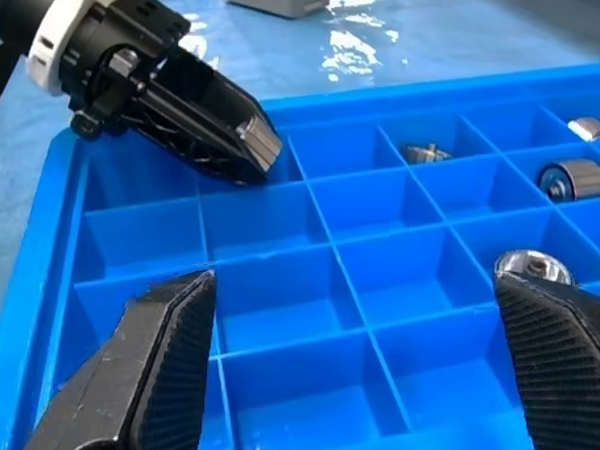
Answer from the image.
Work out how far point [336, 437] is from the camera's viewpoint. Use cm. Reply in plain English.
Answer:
17.9 centimetres from the camera.
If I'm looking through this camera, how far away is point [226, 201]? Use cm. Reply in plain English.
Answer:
About 23.8 centimetres.
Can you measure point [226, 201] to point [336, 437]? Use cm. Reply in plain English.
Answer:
Close to 11.4 centimetres.
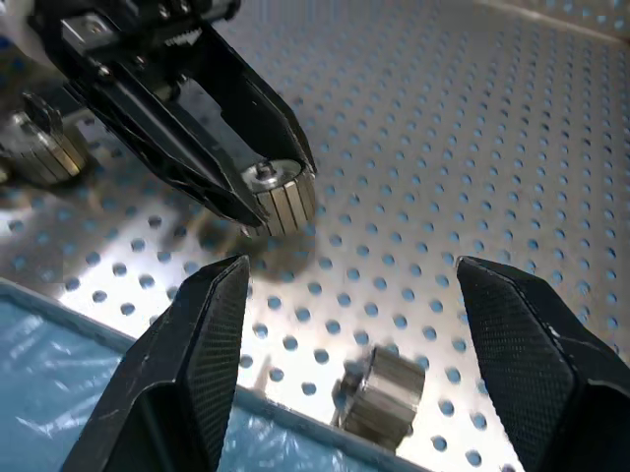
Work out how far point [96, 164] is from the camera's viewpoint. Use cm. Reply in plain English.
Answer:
21.6 centimetres from the camera.
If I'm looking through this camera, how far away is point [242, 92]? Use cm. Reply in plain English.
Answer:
About 17.8 centimetres.
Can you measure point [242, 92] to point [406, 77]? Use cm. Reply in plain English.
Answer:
Close to 15.6 centimetres.
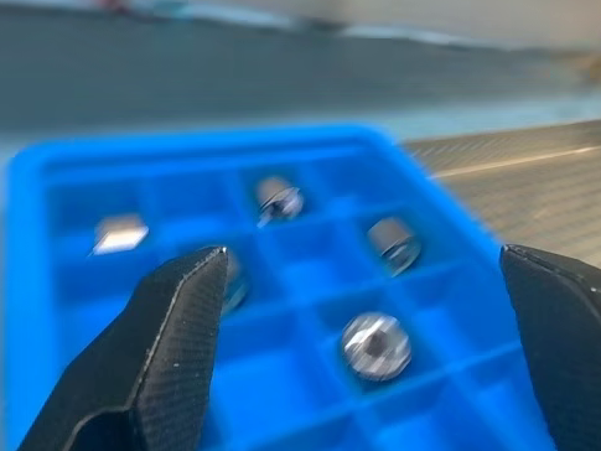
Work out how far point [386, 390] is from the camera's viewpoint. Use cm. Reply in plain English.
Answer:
21.9 centimetres from the camera.
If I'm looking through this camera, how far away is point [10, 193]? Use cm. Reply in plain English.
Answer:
About 21.7 centimetres.
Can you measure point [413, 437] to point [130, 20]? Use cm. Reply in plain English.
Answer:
Close to 54.4 centimetres.
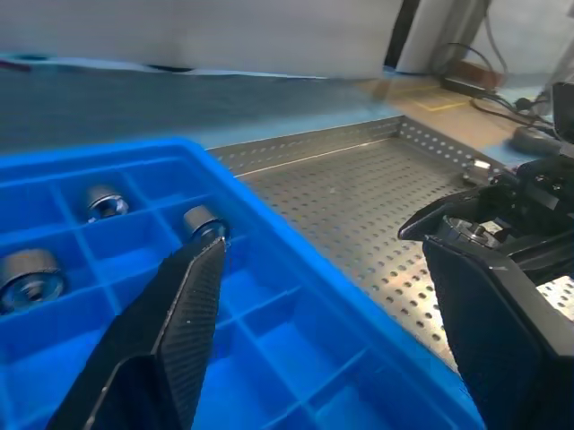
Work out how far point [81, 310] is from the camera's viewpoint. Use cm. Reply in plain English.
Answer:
18.7 centimetres from the camera.
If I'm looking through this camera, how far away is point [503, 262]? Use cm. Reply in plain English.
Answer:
About 7.7 centimetres.
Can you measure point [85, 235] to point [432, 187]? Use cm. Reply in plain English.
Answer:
Close to 41.5 centimetres.
